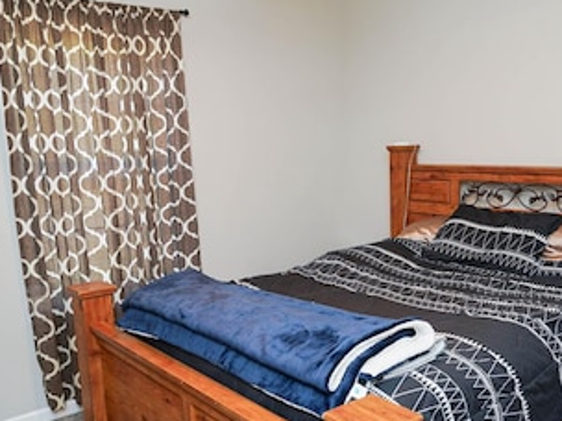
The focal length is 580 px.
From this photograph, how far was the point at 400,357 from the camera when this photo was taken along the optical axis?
158 centimetres

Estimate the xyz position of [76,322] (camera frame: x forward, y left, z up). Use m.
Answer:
(2.43, 0.83, -0.46)

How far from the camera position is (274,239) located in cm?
409

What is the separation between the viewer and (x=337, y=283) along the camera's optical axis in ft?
8.84

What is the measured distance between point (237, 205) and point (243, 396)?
222 centimetres

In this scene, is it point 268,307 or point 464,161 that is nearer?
point 268,307

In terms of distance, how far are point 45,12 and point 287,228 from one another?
1944 millimetres

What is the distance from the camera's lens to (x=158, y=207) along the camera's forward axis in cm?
346

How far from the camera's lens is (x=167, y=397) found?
78.3 inches

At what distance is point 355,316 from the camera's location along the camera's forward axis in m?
1.74

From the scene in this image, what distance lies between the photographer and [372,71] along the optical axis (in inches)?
163

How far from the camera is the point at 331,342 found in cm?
157

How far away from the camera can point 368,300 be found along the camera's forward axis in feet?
7.91

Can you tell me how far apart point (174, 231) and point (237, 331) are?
1826 millimetres

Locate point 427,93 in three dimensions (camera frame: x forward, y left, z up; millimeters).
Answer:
(3758, -965, 755)

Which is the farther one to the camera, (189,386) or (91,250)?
(91,250)

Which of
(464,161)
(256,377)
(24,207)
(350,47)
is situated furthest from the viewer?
(350,47)

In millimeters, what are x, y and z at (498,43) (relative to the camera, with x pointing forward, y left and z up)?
(3332, -1265, 963)

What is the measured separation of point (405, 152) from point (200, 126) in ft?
4.33

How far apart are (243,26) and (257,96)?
17.0 inches

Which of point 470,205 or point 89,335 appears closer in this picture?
point 89,335

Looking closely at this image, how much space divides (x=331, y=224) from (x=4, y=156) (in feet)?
7.44

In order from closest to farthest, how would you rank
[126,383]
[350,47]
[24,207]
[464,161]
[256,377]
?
[256,377]
[126,383]
[24,207]
[464,161]
[350,47]
